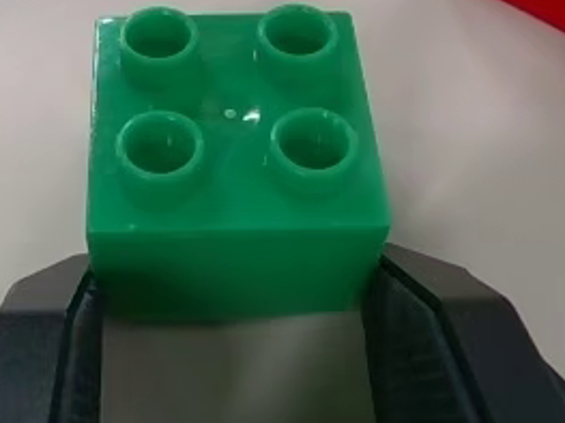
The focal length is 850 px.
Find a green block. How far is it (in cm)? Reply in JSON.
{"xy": [237, 198], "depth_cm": 8.4}
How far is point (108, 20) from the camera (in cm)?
9.8
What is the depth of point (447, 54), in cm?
12.6
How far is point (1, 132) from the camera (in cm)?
12.0
